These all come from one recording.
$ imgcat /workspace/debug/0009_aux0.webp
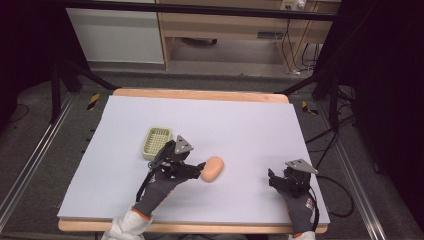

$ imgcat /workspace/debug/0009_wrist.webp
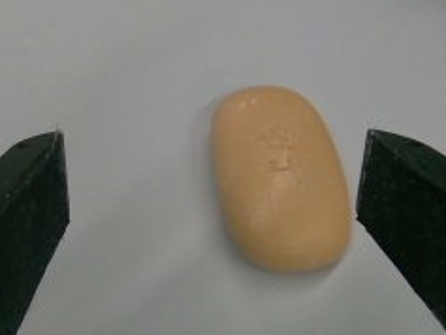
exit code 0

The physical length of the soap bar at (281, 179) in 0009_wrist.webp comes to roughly 89 mm.
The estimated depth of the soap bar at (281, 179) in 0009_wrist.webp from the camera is 174 mm.
